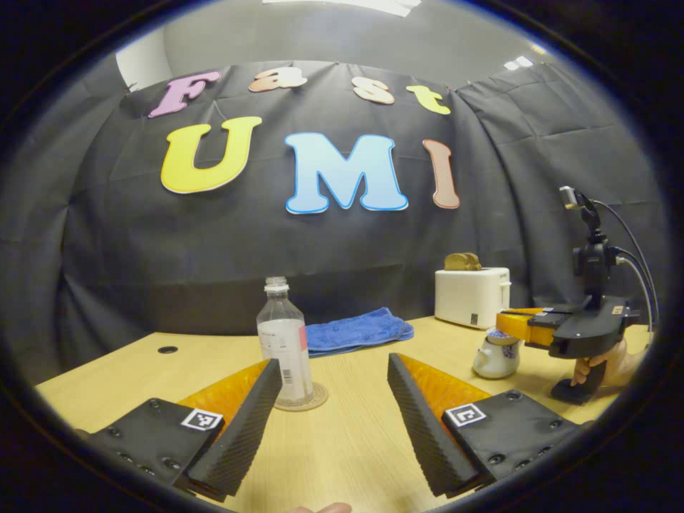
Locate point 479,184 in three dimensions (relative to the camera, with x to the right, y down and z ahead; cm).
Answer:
(58.6, -34.6, 79.0)

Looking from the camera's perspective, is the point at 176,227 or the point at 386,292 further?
the point at 386,292

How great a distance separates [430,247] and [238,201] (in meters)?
0.60

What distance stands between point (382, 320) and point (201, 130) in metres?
0.84

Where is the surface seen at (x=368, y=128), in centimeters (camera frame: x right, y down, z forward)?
(10.0, -49.7, 66.5)

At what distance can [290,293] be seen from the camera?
22.76 inches

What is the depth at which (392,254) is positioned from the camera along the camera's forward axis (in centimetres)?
66.2

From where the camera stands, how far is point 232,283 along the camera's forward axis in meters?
0.54

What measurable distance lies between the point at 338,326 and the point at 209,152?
26.52 inches

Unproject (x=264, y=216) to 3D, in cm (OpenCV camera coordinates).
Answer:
(-20.1, -11.9, 56.4)

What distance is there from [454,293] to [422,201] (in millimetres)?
350

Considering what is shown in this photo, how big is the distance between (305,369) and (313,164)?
22.84 inches

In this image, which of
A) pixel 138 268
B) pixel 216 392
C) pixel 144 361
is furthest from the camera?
pixel 138 268

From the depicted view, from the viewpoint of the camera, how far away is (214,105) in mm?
517

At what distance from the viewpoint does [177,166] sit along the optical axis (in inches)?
19.24

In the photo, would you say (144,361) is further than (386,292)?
No

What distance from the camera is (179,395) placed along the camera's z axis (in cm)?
21.0

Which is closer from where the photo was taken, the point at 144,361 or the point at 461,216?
the point at 144,361

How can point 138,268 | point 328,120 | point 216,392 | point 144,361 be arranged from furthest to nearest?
point 328,120, point 138,268, point 144,361, point 216,392

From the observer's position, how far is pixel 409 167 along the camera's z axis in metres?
0.70

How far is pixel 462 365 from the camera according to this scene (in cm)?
32.0

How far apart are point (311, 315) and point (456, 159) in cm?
86.1

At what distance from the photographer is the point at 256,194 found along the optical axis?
0.56m
